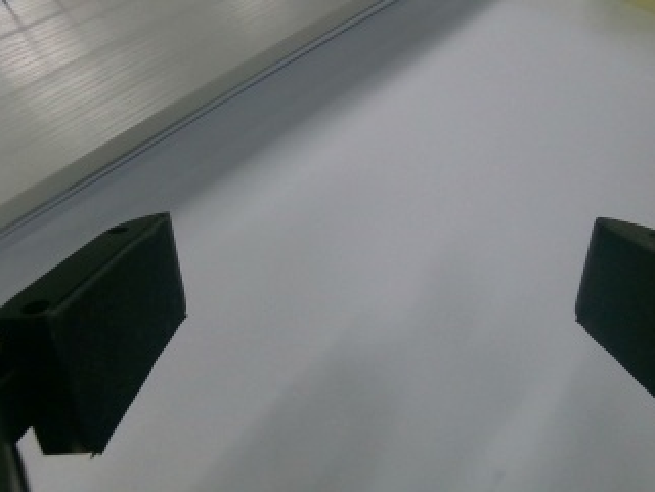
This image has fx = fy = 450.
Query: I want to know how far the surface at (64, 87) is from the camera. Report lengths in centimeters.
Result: ~21.8 centimeters
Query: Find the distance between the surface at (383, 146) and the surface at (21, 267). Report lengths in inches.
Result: ~6.2 inches
